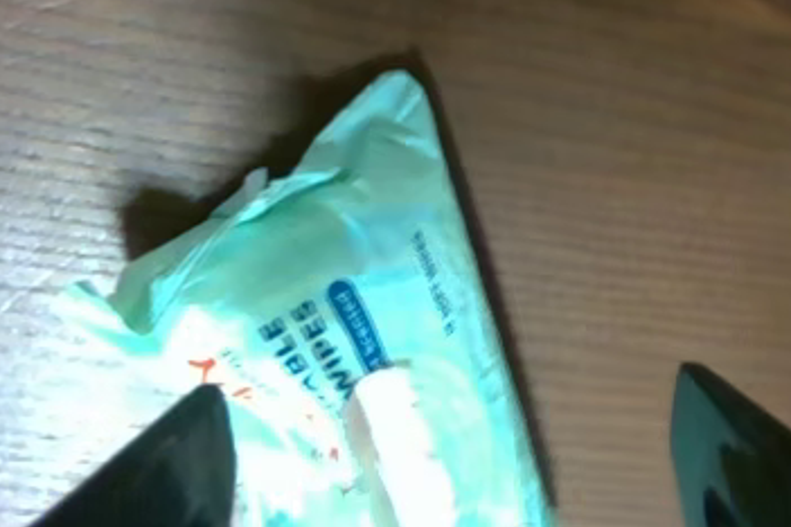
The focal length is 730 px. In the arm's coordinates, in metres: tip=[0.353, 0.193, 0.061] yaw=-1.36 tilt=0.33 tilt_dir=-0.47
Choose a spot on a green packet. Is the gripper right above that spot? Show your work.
Green packet: at (309, 307)
Going straight down, the gripper lands at: (392, 332)
Error right in the image ≈ -0.014 m
Error up in the image ≈ 0.006 m
Image right, in the arm's axes = (cos(yaw), sin(yaw)) = (cos(-1.36), sin(-1.36)) = (0.209, -0.978)
Image up, in the arm's axes = (-sin(yaw), cos(yaw)) = (0.978, 0.209)
Move = error right × image right + error up × image up = -0.014 × (0.209, -0.978) + 0.006 × (0.978, 0.209) = (0.003, 0.015) m
New position = tip + move = (0.353, 0.193) + (0.003, 0.015) = (0.356, 0.208) m
Distance to move = √(0.003² + 0.015²) = 0.015 m
Lined up (within 0.02 m)? 0.015 < 0.02, so yes
